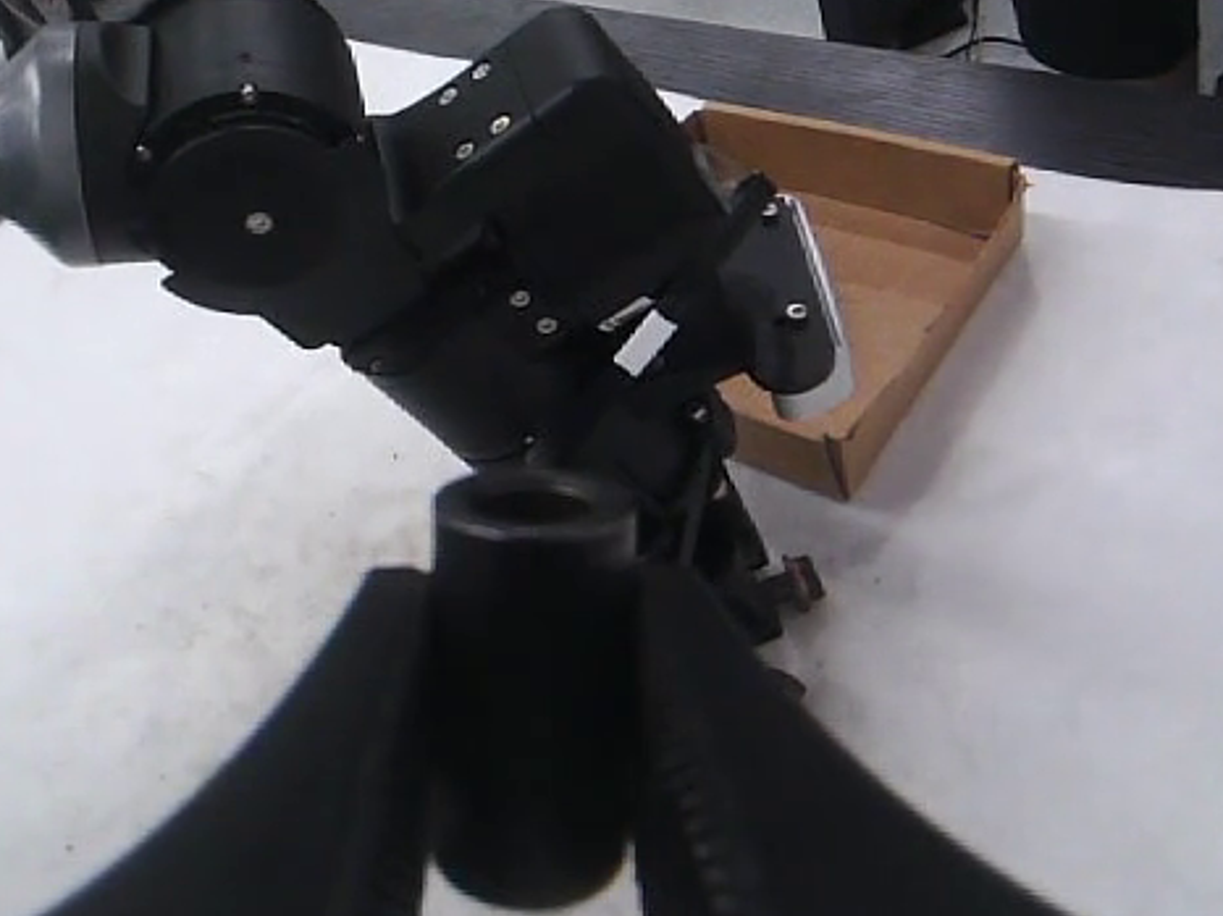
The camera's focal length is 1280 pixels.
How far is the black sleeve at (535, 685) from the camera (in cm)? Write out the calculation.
Real size ≈ 3.7 cm
Endpoints: (535, 468), (535, 909)
Apparent size = 909 - 468 = 441 px
Depth = focal length × real size / apparent size = 1280 × 3.7 / 441 = 10.7 cm
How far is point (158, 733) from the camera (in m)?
0.506
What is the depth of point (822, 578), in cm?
46.3
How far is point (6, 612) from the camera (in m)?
0.576
